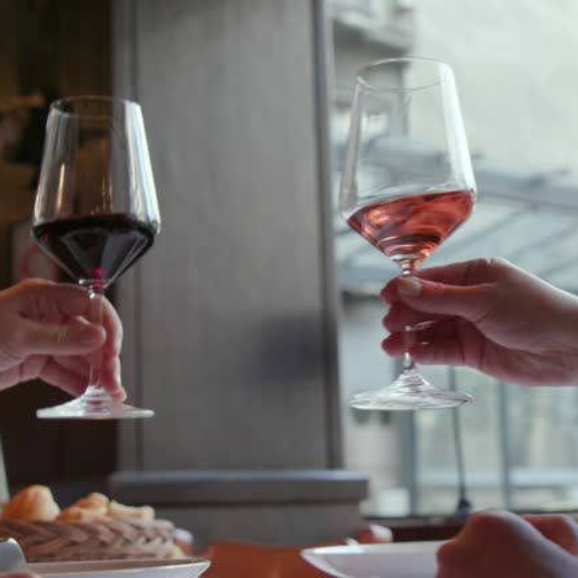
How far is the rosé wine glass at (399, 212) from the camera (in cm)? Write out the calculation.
Opposite edges: (408, 57), (408, 411)
Real size ≈ 33.5 cm
Size in pixels = 411 − 57 = 354 px
Focal length ≈ 1100 px
Distance = focal length × real size ÷ size in pixels = 1100 × 33.5 ÷ 354 = 104.1 cm
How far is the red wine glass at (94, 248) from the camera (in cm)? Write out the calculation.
Opposite edges: (102, 95), (88, 420)
Real size ≈ 30.3 cm
Size in pixels = √((102 − 88)² + (420 − 95)²) = 325 px
Distance = focal length × real size ÷ size in pixels = 1100 × 30.3 ÷ 325 = 102.6 cm
